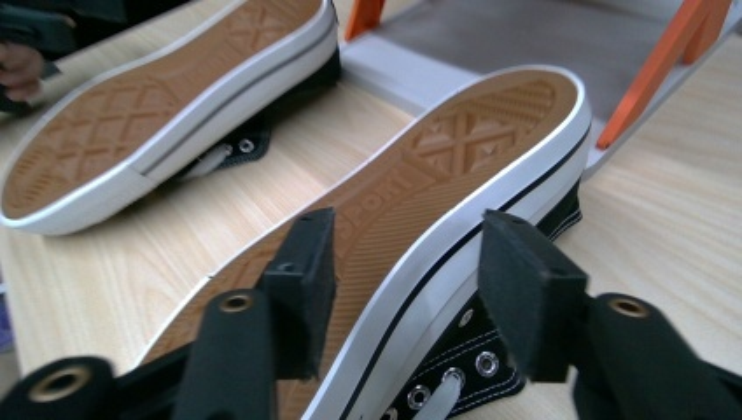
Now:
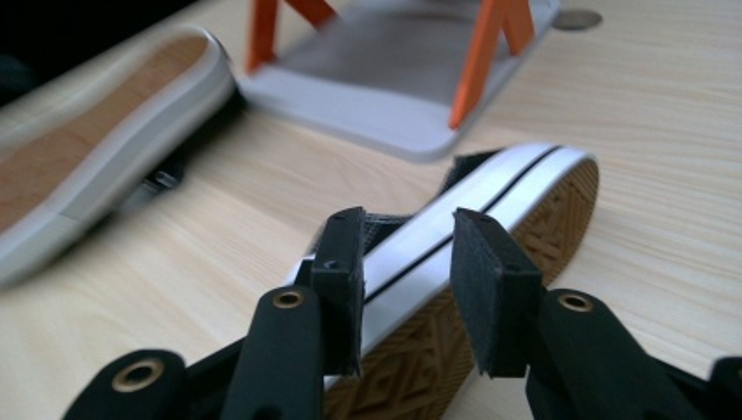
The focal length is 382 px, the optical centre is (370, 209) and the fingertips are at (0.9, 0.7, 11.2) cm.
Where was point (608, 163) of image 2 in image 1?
out of view
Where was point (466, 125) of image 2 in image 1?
[615, 145]
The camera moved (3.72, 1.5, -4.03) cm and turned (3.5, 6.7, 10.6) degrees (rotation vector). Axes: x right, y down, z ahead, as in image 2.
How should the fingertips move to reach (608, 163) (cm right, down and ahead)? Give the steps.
Same point in image 1: out of view, so can't triangulate
Depth by eye ≈ 24.0 cm
Right of the camera = (x − centre x) × depth ÷ focal length = (608 − 370) × 24.0 ÷ 382 = 15.0 cm
Down from the camera = (y − centre y) × depth ÷ focal length = (163 − 209) × 24.0 ÷ 382 = -2.9 cm
From the fingertips = (right, down, depth) − fingertips = (15.0, -2.9, 24.0) − (0.9, 0.7, 11.2) = (14.1, -3.6, 12.8) cm
If I closed now, would that point be between the fingertips? no
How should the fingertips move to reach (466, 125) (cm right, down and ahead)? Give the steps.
Same point in image 1: (615, 145)
Lens distortion: small
With the camera's turn undone = (615, 145) rotated by (-3.5, -6.7, -10.6) degrees = (542, 135)
Parallax in x = 542 − 466 = 76 px
Pixels from centre = 542 − 370 = 172 px
Depth = (focal length × move right − pixels from centre × move ahead) ÷ parallax = (382 × 3.72 − 172 × (-4.03)) ÷ 76 = (1421.04 − (-693.16)) ÷ 76 = 2114.2 ÷ 76 = 27.8 cm
Right of the camera = (x − centre x) × depth ÷ focal length = (466 − 370) × 27.8 ÷ 382 = 7.0 cm
Down from the camera = (y − centre y) × depth ÷ focal length = (125 − 209) × 27.8 ÷ 382 = -6.1 cm
From the fingertips = (right, down, depth) − fingertips = (7.0, -6.1, 27.8) − (0.9, 0.7, 11.2) = (6.1, -6.8, 16.6) cm
If I closed now, would that point be between the fingertips? no
